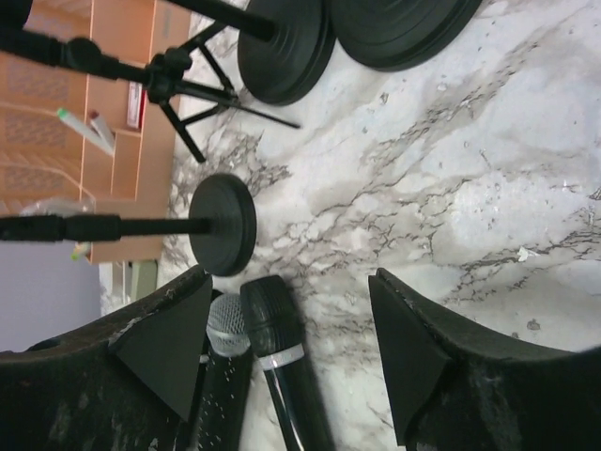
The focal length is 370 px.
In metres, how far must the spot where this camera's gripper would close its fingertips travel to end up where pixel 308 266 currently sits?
0.16

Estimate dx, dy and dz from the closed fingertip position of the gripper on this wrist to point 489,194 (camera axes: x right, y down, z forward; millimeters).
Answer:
(111, -39, 57)

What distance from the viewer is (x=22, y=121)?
1.991 ft

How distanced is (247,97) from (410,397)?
13.01 inches

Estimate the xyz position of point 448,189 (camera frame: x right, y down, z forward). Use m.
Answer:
(0.088, -0.024, 0.223)

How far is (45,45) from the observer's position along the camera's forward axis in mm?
240

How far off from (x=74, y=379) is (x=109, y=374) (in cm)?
1.1

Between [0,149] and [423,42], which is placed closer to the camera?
[423,42]

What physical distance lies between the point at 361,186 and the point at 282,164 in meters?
0.09

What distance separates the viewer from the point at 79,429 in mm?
66

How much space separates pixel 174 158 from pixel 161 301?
0.41 metres

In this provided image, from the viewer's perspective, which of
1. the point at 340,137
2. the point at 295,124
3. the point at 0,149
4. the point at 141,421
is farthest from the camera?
the point at 0,149

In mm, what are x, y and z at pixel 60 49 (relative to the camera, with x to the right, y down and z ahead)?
(-165, -121, 246)

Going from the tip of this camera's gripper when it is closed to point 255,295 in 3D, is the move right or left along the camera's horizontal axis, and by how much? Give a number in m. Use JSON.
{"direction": "left", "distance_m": 0.032}

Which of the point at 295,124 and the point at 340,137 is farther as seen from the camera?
the point at 295,124

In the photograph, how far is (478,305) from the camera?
0.21m

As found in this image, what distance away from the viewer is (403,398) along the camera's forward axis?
0.10m

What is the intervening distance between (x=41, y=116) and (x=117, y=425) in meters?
0.72

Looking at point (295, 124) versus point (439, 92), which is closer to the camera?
point (439, 92)

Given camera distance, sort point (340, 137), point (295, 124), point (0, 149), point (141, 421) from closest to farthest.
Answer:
1. point (141, 421)
2. point (340, 137)
3. point (295, 124)
4. point (0, 149)

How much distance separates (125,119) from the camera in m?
0.48

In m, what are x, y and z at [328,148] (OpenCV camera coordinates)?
(0.019, -0.062, 0.290)

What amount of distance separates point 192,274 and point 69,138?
0.68 metres

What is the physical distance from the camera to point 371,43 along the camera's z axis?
240 mm

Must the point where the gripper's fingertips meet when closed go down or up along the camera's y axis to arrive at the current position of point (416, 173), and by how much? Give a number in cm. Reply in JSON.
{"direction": "up", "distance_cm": 5.5}

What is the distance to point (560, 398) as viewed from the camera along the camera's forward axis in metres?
0.04

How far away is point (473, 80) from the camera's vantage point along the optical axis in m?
0.21
